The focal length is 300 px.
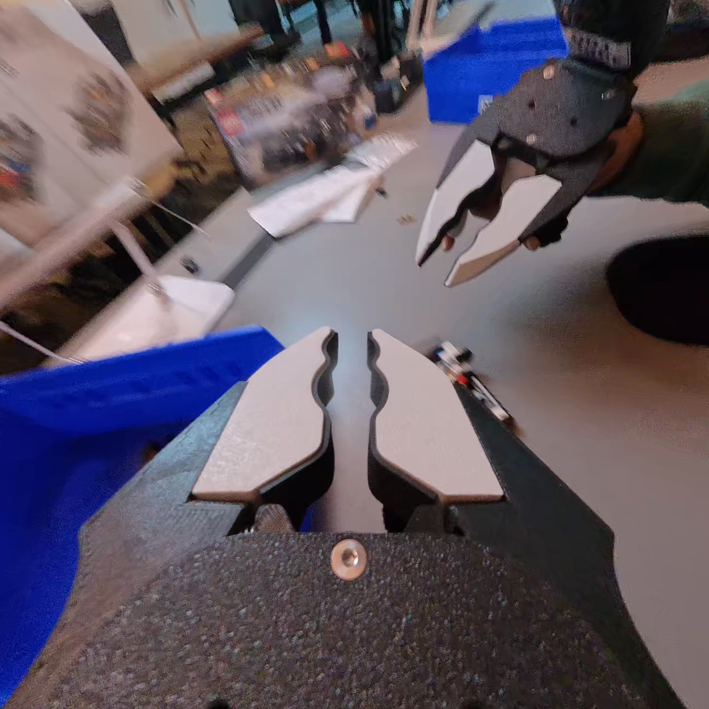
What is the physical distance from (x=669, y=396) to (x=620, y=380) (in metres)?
0.032

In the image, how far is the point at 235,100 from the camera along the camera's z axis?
0.476 meters

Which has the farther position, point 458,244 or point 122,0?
point 122,0

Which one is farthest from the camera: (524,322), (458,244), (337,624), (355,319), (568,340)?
(458,244)

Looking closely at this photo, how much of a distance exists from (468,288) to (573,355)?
12.6 cm

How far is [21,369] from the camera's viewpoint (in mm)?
1525

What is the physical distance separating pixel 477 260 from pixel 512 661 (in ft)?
0.717

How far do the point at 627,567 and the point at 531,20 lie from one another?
0.895 metres

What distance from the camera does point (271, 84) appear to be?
1.579ft

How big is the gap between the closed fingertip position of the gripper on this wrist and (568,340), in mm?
250

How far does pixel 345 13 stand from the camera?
4.633 meters

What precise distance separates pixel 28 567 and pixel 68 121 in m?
0.387

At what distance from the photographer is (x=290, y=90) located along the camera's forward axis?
49.4cm

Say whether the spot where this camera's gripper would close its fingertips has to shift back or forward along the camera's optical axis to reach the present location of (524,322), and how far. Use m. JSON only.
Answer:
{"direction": "forward", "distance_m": 0.162}

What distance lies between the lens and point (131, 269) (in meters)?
1.740

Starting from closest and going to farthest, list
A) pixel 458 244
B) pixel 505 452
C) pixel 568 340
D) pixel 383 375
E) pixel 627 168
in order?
1. pixel 505 452
2. pixel 383 375
3. pixel 627 168
4. pixel 568 340
5. pixel 458 244

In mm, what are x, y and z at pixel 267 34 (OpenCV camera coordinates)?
(-880, -3250, 3021)

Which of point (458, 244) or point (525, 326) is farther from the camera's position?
point (458, 244)

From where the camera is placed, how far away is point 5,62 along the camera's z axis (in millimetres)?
226

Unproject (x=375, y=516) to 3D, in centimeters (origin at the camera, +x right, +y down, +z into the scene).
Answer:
(1.7, 12.7, 23.4)

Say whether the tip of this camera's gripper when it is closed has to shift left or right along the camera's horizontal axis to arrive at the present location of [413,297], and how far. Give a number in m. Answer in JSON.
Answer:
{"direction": "right", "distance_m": 0.072}

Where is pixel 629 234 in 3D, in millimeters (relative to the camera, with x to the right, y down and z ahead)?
(316, -138, 342)

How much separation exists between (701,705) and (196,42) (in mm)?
2927

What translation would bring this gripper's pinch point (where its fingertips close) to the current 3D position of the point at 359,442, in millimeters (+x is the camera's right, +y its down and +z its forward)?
(6, 89, 126)

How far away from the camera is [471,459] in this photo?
7.0 cm

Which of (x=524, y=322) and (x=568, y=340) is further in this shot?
(x=524, y=322)

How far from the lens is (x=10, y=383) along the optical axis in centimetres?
25.5
